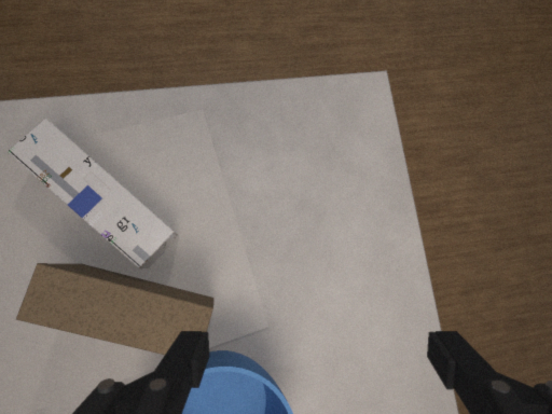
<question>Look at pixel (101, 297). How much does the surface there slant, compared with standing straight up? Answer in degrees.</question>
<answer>90</answer>
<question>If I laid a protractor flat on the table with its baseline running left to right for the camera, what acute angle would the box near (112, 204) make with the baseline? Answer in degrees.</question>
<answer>41</answer>
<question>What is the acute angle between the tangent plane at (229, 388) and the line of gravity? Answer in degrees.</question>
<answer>90</answer>
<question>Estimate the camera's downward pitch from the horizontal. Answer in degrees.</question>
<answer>77</answer>
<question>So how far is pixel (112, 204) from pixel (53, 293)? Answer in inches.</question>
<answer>3.6</answer>
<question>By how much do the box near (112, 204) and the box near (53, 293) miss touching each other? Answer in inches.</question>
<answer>0.5</answer>
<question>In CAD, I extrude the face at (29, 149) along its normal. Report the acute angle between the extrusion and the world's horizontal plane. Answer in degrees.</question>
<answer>90</answer>
